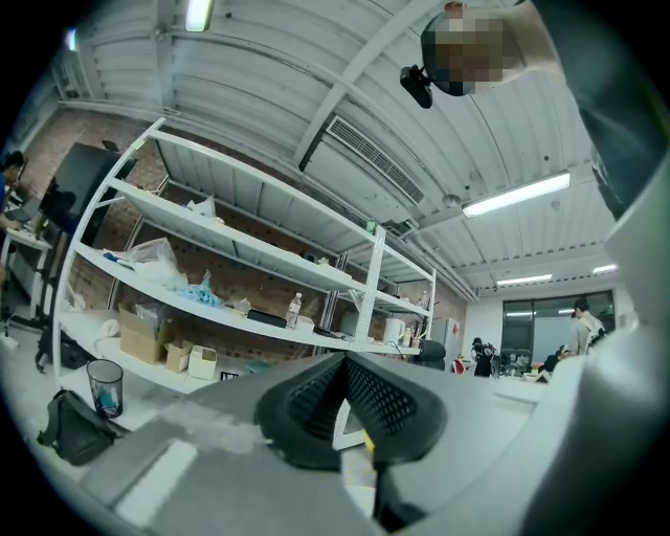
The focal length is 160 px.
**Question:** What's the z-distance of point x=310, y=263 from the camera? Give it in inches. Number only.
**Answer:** 35.7

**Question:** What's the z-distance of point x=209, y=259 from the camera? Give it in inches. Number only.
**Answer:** 43.7

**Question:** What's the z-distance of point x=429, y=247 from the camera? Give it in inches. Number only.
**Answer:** 84.0

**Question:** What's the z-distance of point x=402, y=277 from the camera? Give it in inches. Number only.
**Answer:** 71.9

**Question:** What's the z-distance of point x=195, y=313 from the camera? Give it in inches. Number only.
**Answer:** 22.5

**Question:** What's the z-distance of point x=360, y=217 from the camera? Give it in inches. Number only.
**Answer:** 75.0

